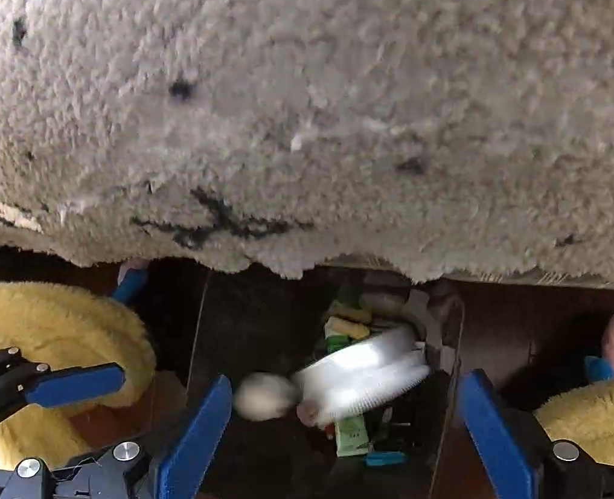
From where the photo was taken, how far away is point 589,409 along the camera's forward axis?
0.621 ft

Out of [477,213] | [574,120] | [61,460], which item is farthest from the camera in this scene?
[61,460]

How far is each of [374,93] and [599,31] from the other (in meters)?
0.050

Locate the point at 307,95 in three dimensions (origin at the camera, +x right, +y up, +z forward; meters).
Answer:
(-0.001, 0.036, 0.081)

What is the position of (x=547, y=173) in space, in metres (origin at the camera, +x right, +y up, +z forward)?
(0.061, 0.021, 0.080)

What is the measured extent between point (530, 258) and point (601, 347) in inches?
11.46

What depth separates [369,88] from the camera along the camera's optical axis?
0.243 feet

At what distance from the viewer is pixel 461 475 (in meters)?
0.356

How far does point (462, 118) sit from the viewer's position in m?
0.074

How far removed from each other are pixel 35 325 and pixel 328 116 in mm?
368

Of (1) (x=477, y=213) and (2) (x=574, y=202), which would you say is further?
(1) (x=477, y=213)

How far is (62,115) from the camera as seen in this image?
0.328 feet

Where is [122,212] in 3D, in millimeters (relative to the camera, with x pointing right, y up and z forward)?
(-92, 19, 168)

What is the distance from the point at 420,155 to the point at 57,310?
15.20 inches

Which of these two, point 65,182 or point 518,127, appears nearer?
point 518,127

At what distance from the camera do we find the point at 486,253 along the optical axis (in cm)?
13.3

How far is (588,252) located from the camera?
4.33 inches

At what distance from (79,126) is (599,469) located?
17.6 centimetres

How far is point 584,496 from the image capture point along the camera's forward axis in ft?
0.149

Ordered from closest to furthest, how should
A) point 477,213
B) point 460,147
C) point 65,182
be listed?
point 460,147
point 477,213
point 65,182

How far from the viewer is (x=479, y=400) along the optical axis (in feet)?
0.296

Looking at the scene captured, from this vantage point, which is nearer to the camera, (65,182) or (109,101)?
(109,101)

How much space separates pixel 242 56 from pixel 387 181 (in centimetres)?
5.4
